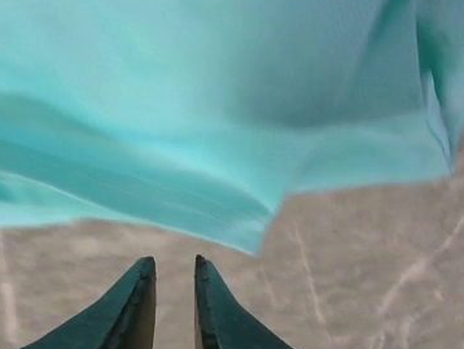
The teal fabric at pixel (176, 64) appears at a camera distance of 6.8 inches.
